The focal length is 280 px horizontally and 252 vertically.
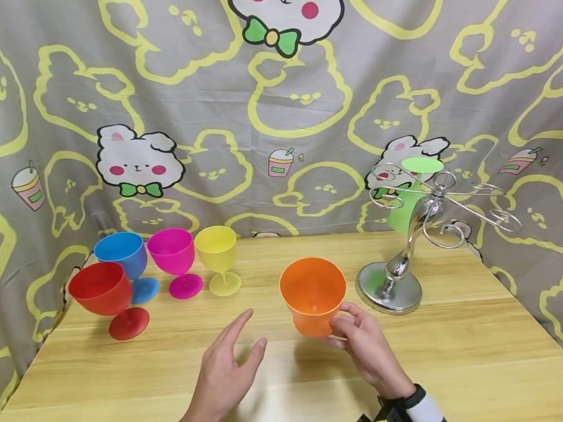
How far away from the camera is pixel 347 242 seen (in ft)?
2.55

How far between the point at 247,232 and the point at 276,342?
0.33 meters

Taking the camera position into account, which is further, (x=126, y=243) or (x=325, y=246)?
(x=325, y=246)

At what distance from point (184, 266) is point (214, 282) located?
0.298ft

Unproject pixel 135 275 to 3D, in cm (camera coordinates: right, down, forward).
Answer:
(-28.9, 14.3, 55.2)

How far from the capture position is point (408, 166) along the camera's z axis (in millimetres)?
544

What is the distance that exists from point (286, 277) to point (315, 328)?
0.480 feet

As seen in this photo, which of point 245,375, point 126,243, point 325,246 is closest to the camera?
point 245,375

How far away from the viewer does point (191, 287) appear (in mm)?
636

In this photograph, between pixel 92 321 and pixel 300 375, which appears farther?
pixel 92 321

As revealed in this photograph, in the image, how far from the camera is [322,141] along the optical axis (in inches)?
23.55

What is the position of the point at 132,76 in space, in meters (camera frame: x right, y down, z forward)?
(-0.263, -0.264, 0.492)

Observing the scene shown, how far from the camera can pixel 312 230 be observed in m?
0.78

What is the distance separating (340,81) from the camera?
52.1 centimetres

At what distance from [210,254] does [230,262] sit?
0.06 meters

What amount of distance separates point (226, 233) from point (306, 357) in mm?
299

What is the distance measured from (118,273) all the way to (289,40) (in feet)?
1.74

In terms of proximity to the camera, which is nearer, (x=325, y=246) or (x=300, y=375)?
(x=300, y=375)

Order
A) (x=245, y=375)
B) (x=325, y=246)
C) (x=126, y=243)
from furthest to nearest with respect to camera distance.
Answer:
(x=325, y=246), (x=126, y=243), (x=245, y=375)

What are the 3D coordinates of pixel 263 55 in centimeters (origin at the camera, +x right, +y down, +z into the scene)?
(-3.0, -29.8, 47.5)

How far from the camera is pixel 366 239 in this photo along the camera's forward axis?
78.5 centimetres

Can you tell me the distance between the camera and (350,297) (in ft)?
2.06

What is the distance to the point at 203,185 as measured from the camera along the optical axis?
2.101ft
